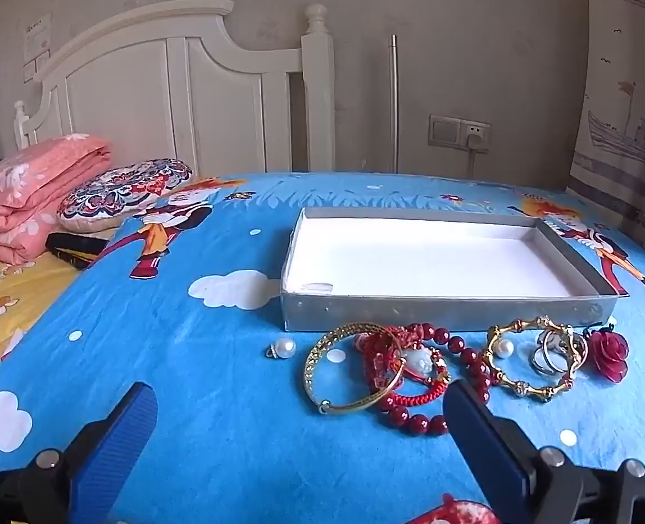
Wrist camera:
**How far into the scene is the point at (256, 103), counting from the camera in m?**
0.905

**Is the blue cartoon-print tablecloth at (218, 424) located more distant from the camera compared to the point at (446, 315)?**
Nope

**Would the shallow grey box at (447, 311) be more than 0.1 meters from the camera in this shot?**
Yep

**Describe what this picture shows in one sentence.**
Two dark gripper fingers reach toward a pile of bracelets, rings and other jewelry lying beside an open shallow box on a blue printed cloth, with a white headboard and folded bedding behind.

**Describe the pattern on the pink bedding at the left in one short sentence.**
The pink bedding has a white flower pattern.

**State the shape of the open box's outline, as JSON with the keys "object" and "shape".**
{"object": "open box", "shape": "rectangular"}

